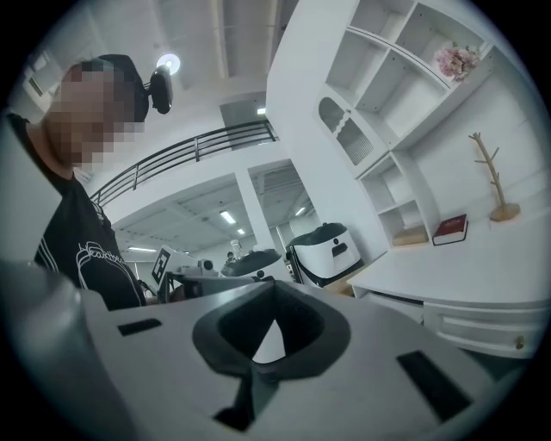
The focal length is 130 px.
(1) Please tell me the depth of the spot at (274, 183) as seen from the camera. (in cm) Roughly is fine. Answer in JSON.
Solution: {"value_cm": 329}
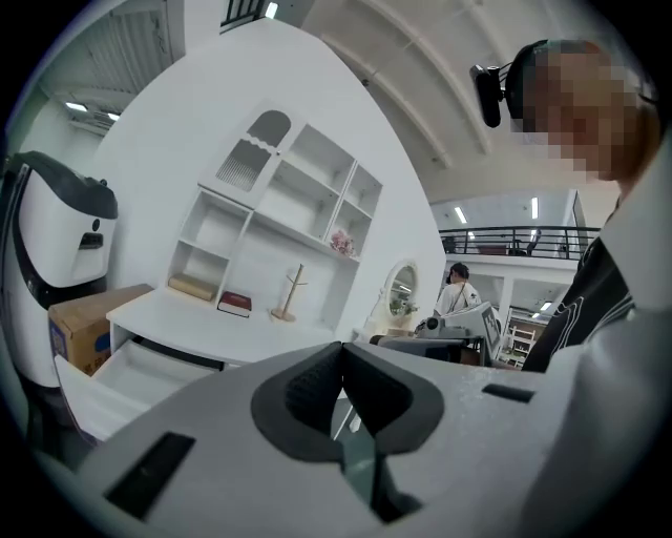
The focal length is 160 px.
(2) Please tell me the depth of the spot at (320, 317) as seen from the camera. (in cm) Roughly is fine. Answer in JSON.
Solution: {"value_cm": 117}
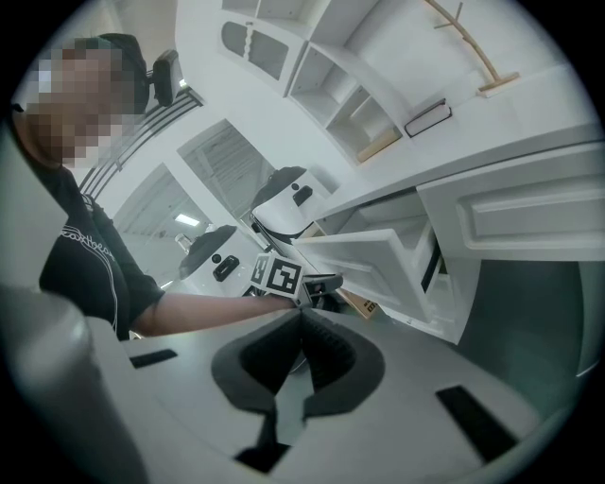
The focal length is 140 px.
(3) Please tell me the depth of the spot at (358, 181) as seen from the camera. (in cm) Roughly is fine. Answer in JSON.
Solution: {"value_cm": 38}
